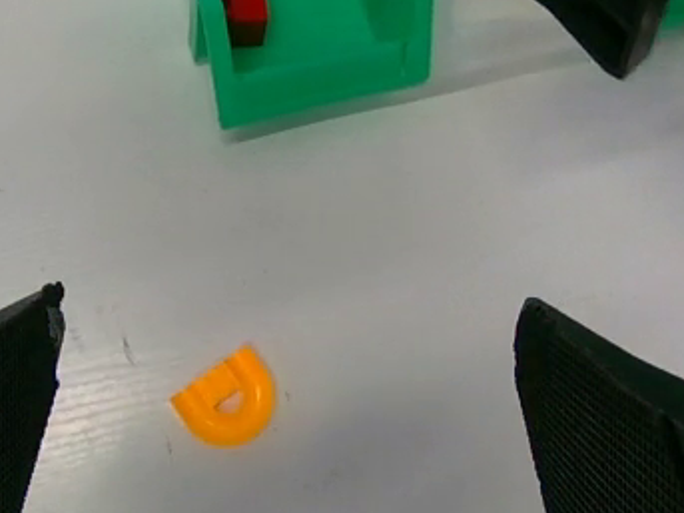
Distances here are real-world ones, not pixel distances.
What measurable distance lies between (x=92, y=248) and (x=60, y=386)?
2.80 inches

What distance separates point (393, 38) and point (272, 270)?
0.147m

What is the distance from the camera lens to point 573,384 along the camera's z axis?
11.7 cm

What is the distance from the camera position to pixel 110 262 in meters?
0.403

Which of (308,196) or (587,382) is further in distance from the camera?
(308,196)

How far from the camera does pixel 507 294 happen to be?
0.447 meters

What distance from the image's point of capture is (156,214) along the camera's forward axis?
414mm

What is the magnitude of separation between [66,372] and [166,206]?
0.324ft

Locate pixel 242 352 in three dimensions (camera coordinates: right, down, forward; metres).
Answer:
(-0.051, 0.049, 0.402)

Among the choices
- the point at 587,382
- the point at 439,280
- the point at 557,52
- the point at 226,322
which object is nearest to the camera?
the point at 587,382

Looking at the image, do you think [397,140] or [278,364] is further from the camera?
[397,140]

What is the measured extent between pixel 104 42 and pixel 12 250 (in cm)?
12.7

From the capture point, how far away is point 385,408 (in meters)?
0.418

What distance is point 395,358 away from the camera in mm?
425

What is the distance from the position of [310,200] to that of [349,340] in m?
0.080

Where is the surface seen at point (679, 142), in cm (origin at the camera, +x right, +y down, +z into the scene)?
(21.3, -7.2, 49.5)

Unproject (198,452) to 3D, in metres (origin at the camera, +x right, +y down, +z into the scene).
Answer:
(-0.072, 0.097, 0.393)

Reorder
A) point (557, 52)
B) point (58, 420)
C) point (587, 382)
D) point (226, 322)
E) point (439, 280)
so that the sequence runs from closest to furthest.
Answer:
point (587, 382) → point (58, 420) → point (226, 322) → point (439, 280) → point (557, 52)

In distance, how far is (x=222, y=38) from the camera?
37.2 centimetres

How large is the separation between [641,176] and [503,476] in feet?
0.661

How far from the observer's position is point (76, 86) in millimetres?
419

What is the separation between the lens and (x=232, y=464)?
15.57 inches

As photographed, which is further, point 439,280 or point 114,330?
point 439,280
